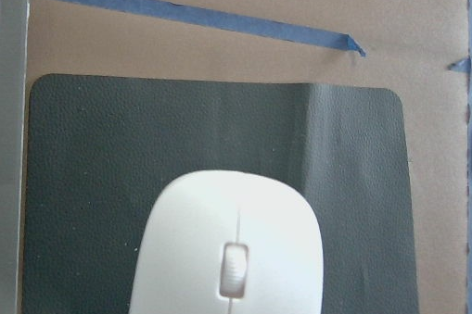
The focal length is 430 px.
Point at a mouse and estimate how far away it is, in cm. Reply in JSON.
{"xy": [226, 295], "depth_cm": 11.7}
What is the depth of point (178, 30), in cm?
23.2
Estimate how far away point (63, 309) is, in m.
0.201
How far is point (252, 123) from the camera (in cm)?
23.2
